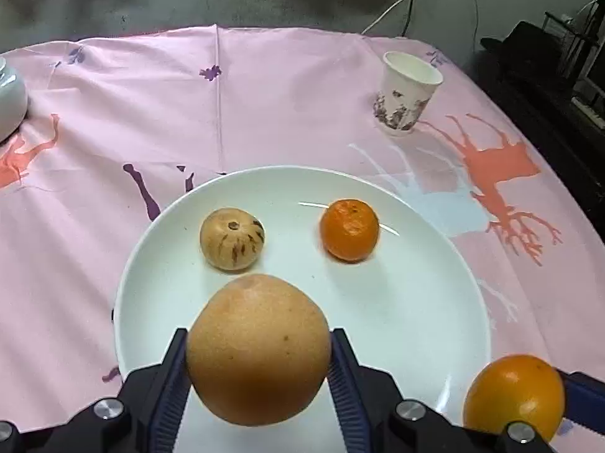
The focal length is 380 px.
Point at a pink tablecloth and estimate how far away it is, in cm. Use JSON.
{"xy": [10, 281], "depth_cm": 25.9}
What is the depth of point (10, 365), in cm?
21.8
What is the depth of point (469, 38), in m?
1.039
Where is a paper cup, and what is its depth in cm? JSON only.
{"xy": [408, 100], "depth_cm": 37.7}
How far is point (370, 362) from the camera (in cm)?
24.3
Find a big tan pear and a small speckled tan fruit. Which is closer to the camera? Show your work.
Big tan pear: pixel (258, 349), depth ≈ 9.4 cm
Small speckled tan fruit: pixel (232, 238), depth ≈ 25.9 cm
Depths: 9.4 < 25.9
Answer: big tan pear
